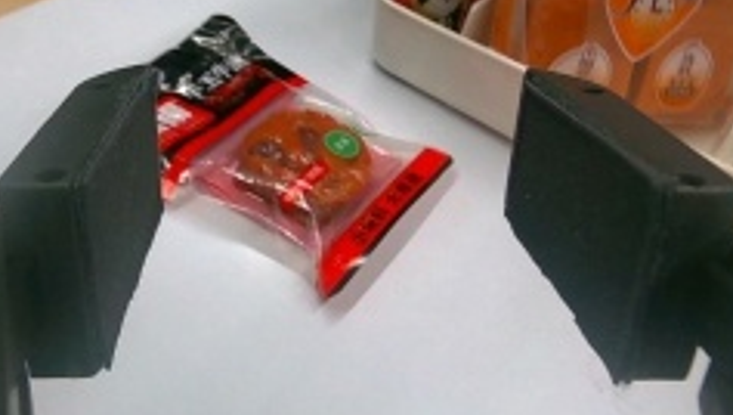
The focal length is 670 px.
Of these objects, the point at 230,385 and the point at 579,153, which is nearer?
the point at 579,153

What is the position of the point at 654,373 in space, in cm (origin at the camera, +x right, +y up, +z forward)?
(3.5, -2.0, 8.9)

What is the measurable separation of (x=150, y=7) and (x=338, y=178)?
0.642 ft

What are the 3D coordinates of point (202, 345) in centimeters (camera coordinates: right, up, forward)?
(-6.2, -5.2, 25.3)

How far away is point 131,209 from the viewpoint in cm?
9.0

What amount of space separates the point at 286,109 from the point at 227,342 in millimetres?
125

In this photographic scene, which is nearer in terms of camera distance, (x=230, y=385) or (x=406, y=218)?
(x=230, y=385)

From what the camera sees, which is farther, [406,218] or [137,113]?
[406,218]

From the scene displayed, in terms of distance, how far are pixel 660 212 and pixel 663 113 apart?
31.4 centimetres

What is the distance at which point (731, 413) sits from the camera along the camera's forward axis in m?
0.077

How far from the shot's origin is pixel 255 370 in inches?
9.88

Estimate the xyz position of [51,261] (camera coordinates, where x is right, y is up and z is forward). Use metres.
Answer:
(-0.036, -0.006, 0.074)

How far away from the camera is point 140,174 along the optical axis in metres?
0.094

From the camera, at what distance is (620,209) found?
0.086 meters

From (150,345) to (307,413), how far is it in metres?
0.064

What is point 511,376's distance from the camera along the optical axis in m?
0.270

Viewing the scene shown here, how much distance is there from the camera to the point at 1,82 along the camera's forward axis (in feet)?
1.088

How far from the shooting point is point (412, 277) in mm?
293

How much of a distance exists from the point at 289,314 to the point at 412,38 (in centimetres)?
16.5

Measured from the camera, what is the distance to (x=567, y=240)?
0.097 m

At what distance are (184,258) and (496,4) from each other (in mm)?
195

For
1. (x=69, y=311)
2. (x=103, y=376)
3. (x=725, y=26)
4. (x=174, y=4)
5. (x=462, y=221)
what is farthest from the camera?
(x=174, y=4)

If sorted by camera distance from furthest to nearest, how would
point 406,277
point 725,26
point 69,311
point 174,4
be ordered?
1. point 174,4
2. point 725,26
3. point 406,277
4. point 69,311
